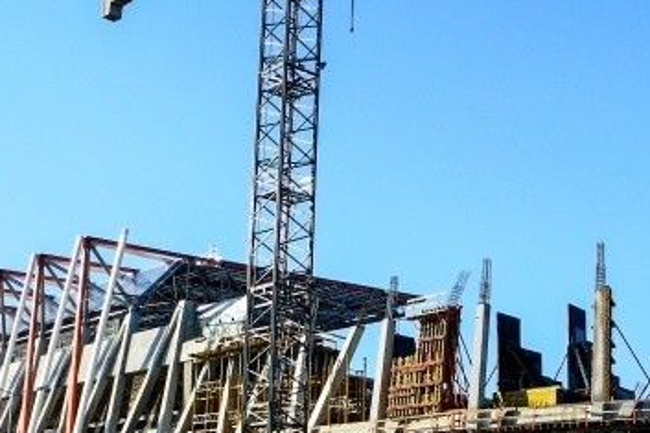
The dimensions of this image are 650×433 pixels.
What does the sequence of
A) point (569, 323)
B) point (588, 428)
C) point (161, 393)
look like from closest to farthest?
point (588, 428), point (569, 323), point (161, 393)

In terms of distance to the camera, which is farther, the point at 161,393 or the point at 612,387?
the point at 161,393

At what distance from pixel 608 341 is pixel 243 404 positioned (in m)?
16.2

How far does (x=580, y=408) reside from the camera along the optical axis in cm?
4912

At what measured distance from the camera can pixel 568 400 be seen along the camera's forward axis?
53796 millimetres

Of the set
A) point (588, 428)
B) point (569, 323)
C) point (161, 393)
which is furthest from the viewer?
point (161, 393)

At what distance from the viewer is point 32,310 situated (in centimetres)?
7914

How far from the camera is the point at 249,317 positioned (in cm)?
5328

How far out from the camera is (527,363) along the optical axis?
6114cm

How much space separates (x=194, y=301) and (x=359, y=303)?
33.2 feet

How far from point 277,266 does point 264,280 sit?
169 cm

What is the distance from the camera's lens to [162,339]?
230ft

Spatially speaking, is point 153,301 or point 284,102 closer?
point 284,102

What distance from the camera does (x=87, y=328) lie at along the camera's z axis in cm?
8034

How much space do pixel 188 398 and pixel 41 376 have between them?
15789 millimetres

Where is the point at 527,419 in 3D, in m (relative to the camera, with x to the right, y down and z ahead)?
(8.46, 8.47, 50.60)

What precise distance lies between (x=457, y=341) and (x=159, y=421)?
18497 mm

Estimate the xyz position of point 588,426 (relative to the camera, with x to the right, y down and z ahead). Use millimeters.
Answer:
(10701, 8543, 49074)

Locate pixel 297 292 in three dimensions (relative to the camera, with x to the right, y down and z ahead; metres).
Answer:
(-1.19, 3.33, 54.21)

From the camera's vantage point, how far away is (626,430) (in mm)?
48275

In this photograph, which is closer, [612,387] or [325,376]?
[612,387]

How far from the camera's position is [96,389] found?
72.7m

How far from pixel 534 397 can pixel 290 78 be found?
17866mm
